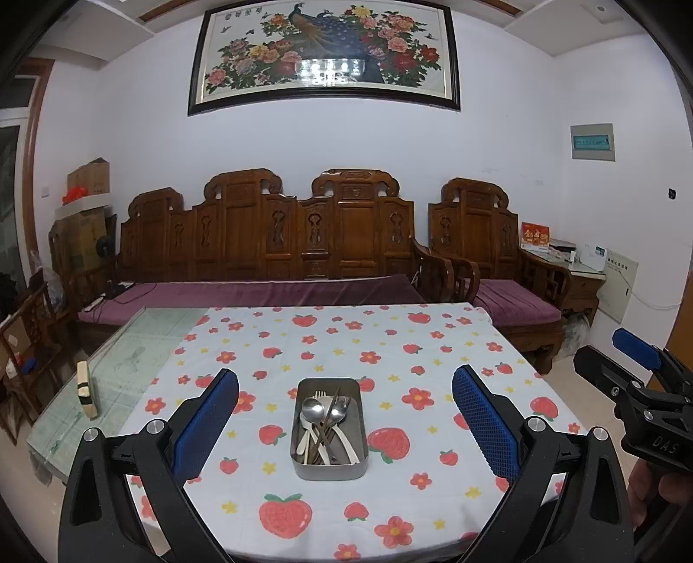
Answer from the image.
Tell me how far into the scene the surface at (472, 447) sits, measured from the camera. Roughly 40 centimetres.
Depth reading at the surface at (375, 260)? About 157 centimetres from the camera.
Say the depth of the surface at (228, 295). Looks like 132 centimetres.
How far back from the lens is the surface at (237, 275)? I'd estimate 154 centimetres.
